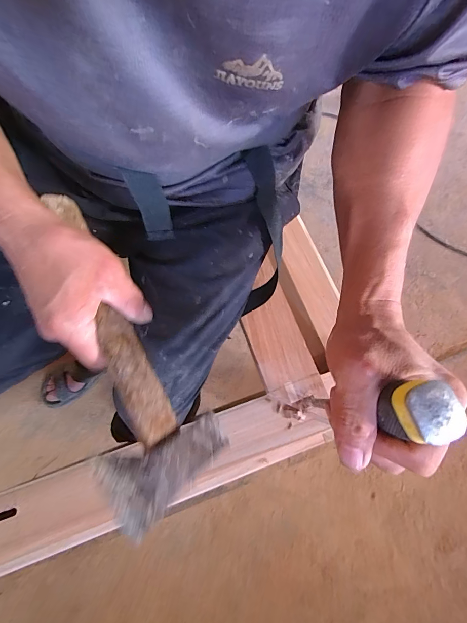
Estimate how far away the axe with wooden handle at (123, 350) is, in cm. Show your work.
Endpoints: (40, 196), (179, 491)
True span ≈ 27.3 cm
Span in pixels = sqrt((179 - 40)^2 + (491 - 196)^2) = 326 px
Focal length ≈ 330 px
Distance from the camera = focal length * true span / span in pixels = 330 * 27.3 / 326 = 27.6 cm
